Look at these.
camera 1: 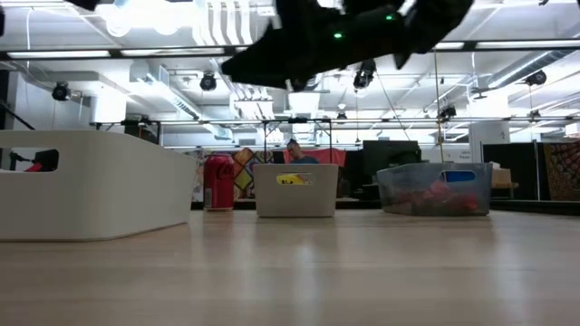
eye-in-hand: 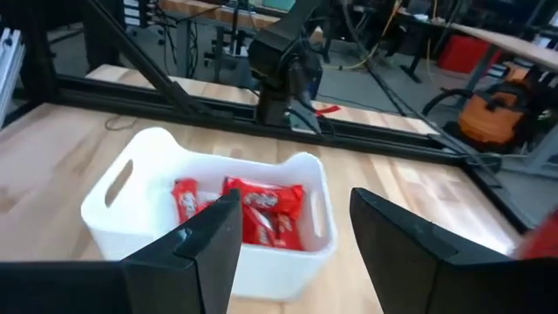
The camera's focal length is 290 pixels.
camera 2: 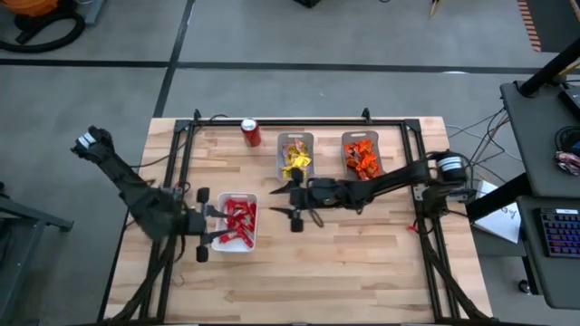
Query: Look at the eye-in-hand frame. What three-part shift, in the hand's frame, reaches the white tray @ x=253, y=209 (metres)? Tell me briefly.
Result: 0.037 m left, 0.102 m down and 0.163 m forward, gripper frame.
